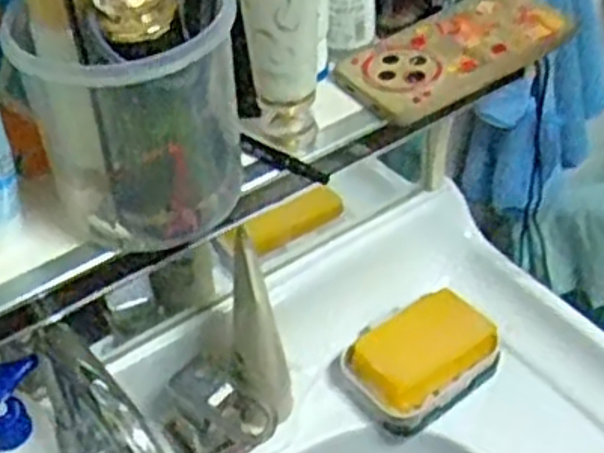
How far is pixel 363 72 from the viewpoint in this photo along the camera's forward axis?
638 millimetres

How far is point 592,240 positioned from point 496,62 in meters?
0.36

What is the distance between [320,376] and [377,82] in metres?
0.31

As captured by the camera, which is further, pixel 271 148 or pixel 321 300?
pixel 321 300

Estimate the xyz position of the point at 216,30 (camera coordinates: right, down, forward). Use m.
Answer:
(-0.044, -0.101, 0.479)

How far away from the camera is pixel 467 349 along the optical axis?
2.654 feet

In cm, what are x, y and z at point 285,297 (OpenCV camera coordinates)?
(-1.4, 6.0, 80.3)

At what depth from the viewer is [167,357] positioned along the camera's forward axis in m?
0.76

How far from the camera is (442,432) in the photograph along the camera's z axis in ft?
2.58

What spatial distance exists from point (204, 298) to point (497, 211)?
0.960 ft

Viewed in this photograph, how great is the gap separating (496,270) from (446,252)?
5.1cm

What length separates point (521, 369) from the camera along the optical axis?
0.80 metres

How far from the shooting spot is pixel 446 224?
856mm

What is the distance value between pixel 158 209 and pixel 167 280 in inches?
10.92

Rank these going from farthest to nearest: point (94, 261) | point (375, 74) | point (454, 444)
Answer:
1. point (454, 444)
2. point (375, 74)
3. point (94, 261)

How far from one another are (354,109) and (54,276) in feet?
0.74

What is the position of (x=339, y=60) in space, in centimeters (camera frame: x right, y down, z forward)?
(2.6, -11.6, 65.5)

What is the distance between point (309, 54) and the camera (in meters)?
0.57

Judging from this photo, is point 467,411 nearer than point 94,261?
No

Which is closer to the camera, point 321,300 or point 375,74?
point 375,74

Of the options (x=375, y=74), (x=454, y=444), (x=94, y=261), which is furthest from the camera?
(x=454, y=444)

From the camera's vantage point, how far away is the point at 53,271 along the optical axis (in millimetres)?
546

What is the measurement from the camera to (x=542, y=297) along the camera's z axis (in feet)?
2.72
